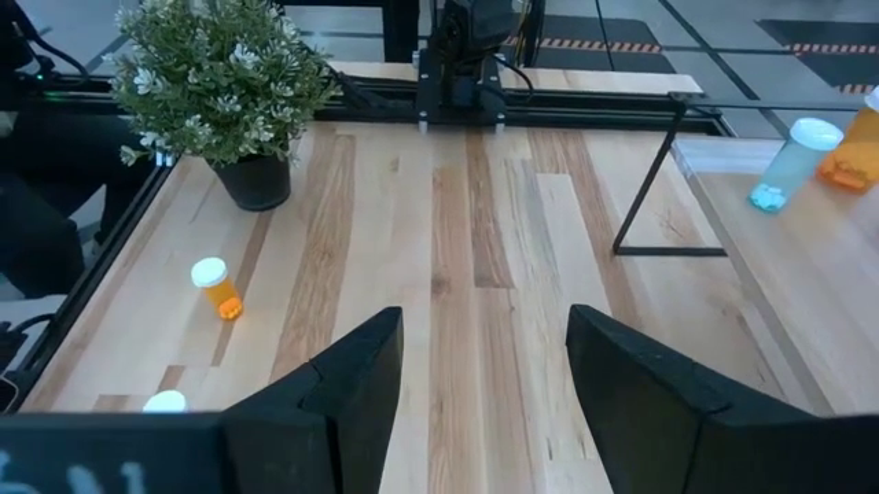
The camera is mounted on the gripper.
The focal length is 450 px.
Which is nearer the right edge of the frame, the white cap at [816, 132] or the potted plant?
the white cap
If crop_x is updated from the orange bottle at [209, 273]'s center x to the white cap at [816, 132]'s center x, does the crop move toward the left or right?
right
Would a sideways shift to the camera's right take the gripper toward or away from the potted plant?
away from
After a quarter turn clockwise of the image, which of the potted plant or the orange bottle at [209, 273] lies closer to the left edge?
the orange bottle
